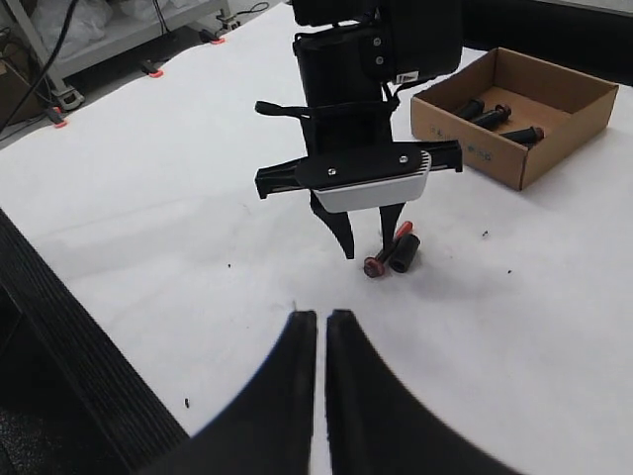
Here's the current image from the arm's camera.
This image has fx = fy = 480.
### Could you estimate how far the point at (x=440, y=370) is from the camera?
35.5 cm

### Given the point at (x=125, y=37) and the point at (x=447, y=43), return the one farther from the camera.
the point at (x=125, y=37)

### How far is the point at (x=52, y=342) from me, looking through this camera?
43.9 cm

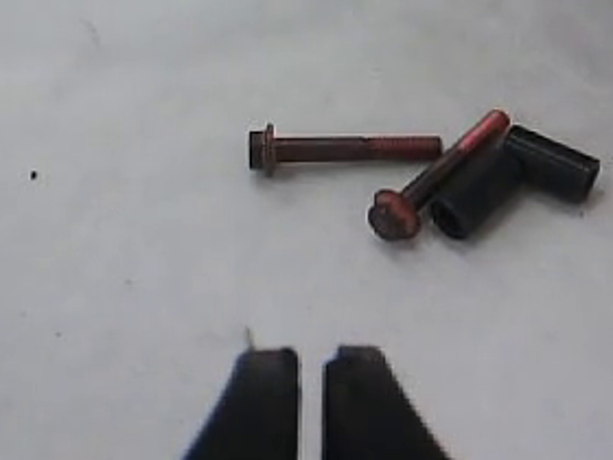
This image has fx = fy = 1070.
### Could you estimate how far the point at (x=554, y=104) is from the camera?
41.7 cm

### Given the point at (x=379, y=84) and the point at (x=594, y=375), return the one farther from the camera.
the point at (x=379, y=84)

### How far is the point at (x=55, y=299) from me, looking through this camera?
37.8 cm

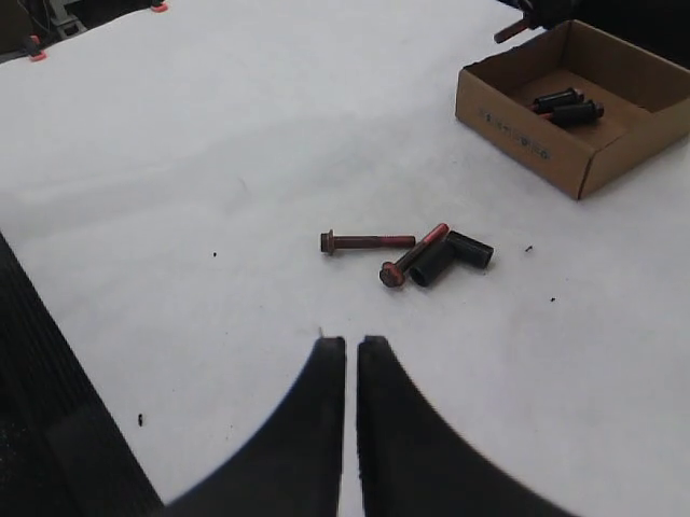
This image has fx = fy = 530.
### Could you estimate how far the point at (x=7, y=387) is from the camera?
35.9 cm

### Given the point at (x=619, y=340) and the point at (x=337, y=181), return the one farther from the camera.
the point at (x=337, y=181)

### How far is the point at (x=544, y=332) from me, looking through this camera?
34.8 cm

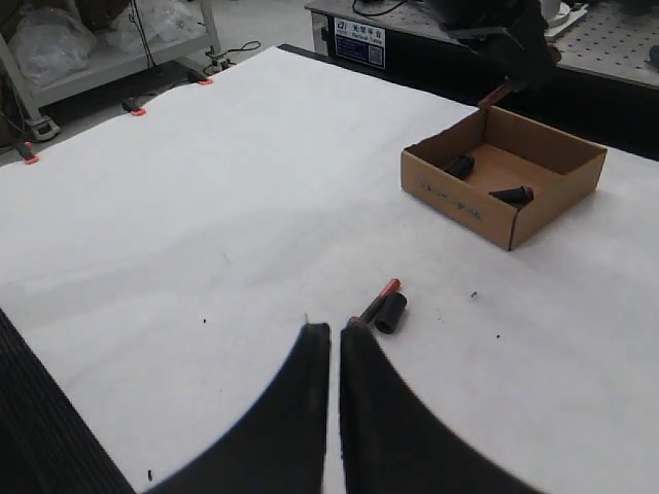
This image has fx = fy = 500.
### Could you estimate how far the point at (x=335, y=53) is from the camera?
95.4 cm

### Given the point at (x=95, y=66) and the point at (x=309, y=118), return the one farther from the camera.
the point at (x=95, y=66)

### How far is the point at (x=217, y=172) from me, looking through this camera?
64.4 cm

